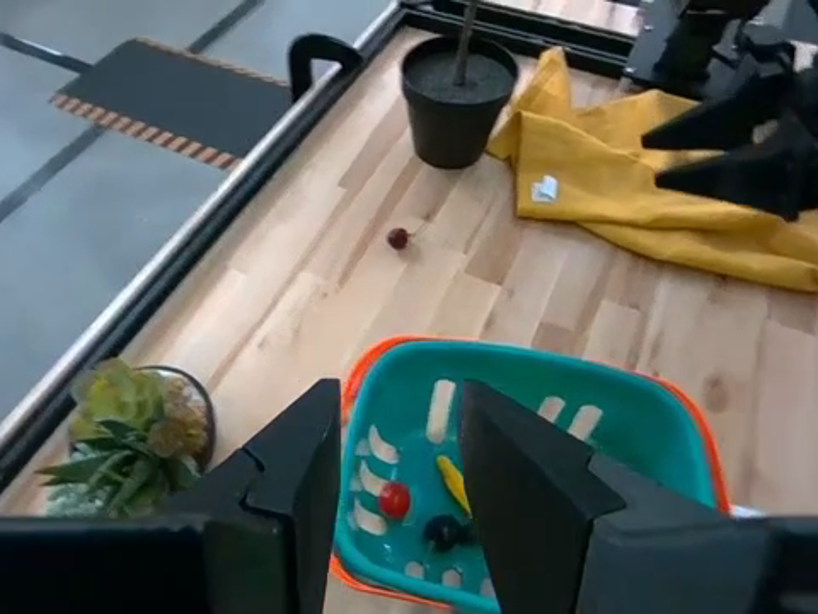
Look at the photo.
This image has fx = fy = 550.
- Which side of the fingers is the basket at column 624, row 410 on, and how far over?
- Right 17.2 centimetres
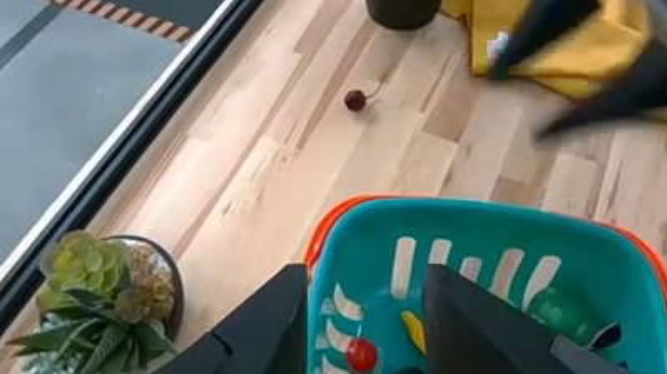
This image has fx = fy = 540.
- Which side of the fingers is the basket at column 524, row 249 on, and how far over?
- Right 13.4 centimetres
